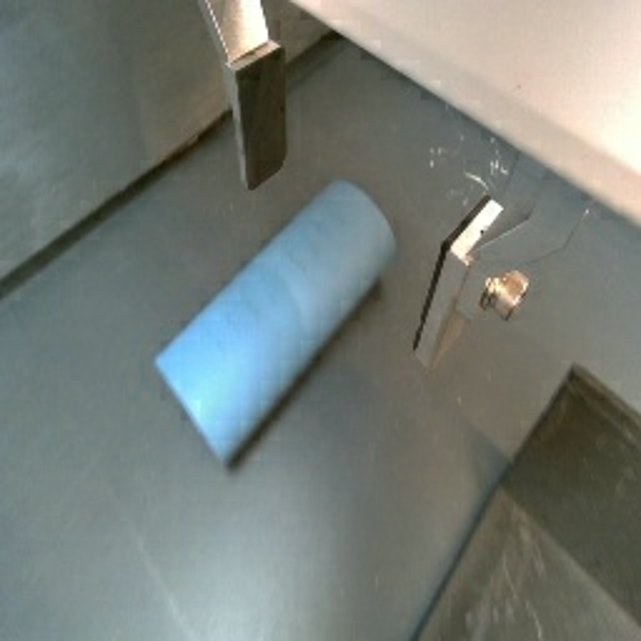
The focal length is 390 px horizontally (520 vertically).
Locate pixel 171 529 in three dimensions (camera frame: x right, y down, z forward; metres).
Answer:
(-0.052, 0.057, 0.143)

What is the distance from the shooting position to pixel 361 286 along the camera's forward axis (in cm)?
16.5

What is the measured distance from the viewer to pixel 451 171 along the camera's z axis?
0.218m

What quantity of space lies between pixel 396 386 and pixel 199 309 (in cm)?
9.4

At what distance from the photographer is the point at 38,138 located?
0.623 ft

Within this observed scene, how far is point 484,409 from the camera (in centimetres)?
15.8

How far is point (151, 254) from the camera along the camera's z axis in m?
0.200

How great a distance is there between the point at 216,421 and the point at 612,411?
0.126m

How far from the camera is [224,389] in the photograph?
137mm

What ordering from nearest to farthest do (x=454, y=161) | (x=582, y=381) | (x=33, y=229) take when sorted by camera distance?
(x=582, y=381)
(x=33, y=229)
(x=454, y=161)

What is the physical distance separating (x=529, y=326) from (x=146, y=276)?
181mm

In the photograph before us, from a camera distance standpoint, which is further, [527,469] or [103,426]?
[103,426]

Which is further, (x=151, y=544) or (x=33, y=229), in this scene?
(x=33, y=229)

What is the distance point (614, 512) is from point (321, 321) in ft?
0.349

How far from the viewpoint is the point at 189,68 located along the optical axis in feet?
0.728

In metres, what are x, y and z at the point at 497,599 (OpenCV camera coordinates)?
(0.059, 0.066, 0.124)

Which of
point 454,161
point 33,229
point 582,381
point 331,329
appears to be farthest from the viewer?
point 454,161

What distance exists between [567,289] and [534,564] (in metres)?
0.101

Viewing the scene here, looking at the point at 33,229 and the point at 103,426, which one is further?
the point at 33,229

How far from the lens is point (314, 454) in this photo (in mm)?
153

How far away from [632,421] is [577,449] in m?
0.016

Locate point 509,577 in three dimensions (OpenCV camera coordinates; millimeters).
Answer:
(64, 62, 127)

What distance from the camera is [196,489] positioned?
0.149 m
